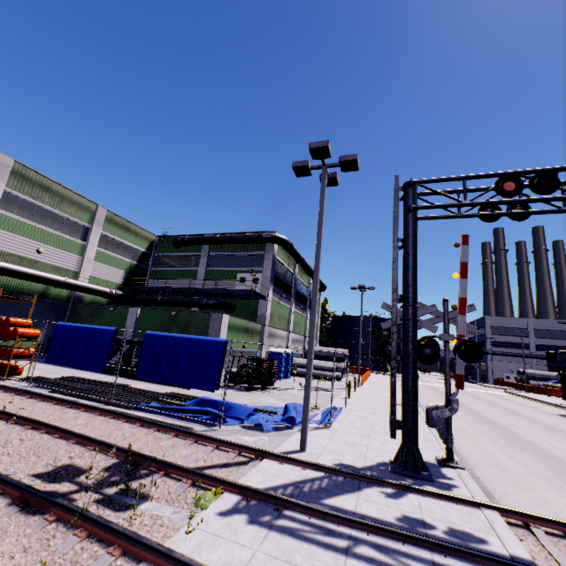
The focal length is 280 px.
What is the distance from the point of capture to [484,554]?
4441 millimetres

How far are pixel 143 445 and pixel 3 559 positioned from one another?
4.26 meters

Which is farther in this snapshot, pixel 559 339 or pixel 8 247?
pixel 559 339

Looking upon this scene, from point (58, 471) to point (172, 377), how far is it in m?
5.21

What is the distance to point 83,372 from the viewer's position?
19.7m

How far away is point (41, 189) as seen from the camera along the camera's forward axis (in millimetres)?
23734

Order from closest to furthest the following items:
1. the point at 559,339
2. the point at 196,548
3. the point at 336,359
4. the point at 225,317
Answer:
the point at 196,548 → the point at 225,317 → the point at 336,359 → the point at 559,339

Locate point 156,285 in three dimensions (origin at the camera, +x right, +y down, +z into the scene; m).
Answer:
(-15.22, 0.27, 33.94)

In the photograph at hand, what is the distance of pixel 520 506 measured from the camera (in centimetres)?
704

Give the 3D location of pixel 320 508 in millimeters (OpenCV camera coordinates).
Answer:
(696, 4166, 5238)

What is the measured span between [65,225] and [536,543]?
110ft

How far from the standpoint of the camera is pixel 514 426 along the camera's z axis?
677 inches

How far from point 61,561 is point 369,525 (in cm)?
461

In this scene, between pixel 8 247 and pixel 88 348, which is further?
pixel 8 247

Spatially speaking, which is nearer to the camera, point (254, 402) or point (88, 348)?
point (88, 348)

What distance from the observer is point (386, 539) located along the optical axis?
477 cm

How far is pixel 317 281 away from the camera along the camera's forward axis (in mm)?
9617

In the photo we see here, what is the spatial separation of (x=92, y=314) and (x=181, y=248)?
12288 mm

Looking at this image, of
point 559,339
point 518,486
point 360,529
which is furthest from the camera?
point 559,339

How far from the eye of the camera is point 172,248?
3456cm

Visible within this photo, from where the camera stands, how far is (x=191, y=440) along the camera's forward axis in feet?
27.3

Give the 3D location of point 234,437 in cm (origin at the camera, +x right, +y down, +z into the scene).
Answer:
(-163, 522, 957)

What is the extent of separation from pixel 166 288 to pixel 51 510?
2611 centimetres
